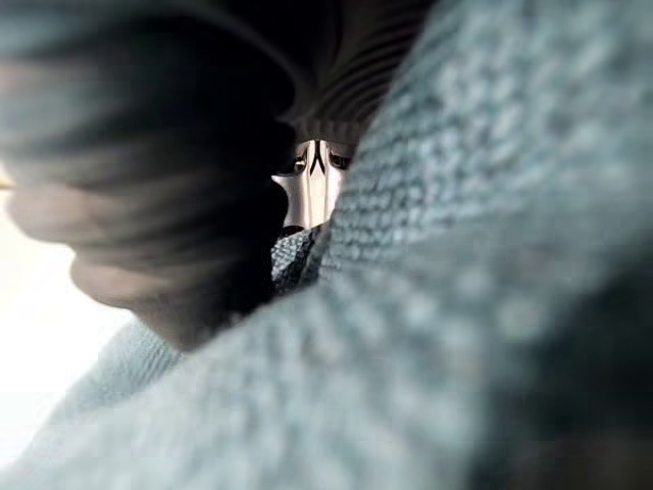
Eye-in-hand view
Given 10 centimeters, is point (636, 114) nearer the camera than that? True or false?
True.
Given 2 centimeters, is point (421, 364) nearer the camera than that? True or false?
False.
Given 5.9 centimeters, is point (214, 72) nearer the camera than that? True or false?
True.
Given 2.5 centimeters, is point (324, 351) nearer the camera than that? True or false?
False.
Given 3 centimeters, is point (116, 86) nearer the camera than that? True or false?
False.
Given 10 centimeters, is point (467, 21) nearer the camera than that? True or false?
True.
